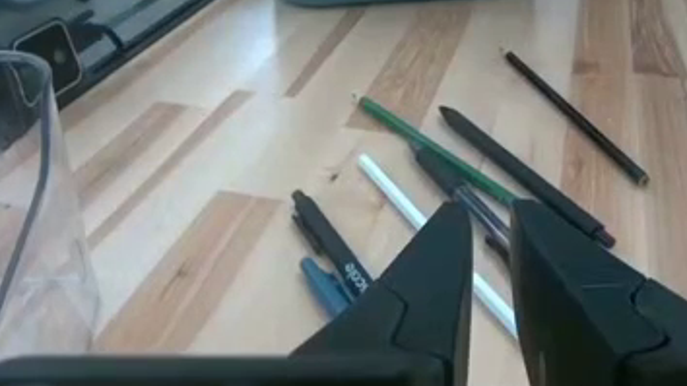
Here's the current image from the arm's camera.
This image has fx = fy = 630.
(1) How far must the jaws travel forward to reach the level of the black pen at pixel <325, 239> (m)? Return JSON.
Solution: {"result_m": 0.16}
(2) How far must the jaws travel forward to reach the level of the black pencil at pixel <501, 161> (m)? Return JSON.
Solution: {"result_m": 0.22}
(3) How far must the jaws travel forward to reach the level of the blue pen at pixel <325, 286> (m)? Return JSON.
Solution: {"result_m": 0.13}
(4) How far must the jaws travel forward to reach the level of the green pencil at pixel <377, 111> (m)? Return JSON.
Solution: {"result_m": 0.28}
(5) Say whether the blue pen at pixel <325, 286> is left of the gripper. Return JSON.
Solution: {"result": true}
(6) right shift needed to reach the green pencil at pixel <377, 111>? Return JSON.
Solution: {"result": false}
